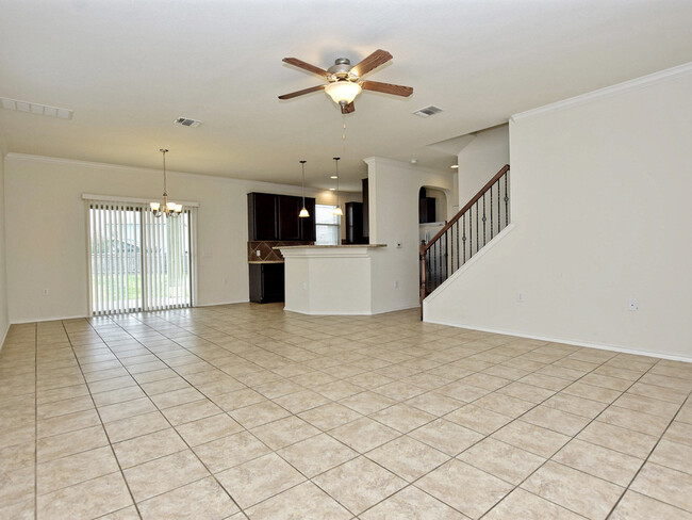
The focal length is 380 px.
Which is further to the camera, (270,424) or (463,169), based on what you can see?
(463,169)

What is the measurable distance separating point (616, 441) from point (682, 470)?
310mm

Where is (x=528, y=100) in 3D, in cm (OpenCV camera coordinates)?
(204, -178, 429)

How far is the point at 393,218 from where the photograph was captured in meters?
7.08

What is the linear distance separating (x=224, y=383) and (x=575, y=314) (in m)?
3.81

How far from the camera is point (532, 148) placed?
15.2ft

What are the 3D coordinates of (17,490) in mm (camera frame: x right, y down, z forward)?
(-1560, 1095, 1819)

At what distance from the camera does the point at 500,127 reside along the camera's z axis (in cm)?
586

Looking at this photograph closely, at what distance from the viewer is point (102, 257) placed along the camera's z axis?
6.89 metres

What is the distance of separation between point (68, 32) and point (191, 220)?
5.30m

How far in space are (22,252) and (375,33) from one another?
258 inches

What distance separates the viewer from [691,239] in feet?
11.8

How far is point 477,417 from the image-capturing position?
8.32 ft

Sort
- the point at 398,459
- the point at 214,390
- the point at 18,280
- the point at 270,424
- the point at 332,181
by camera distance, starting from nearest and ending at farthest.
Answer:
the point at 398,459
the point at 270,424
the point at 214,390
the point at 18,280
the point at 332,181

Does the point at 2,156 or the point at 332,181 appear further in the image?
the point at 332,181

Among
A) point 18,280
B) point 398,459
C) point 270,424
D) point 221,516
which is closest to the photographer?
point 221,516

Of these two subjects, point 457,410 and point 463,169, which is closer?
point 457,410

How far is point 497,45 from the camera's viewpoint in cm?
308

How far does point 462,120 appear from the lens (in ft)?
16.1

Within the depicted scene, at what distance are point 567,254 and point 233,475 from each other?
4.10 m

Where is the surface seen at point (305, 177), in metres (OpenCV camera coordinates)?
(-0.91, -1.83, 8.49)

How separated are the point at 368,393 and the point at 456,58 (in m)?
2.88

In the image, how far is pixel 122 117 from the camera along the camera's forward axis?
4535mm
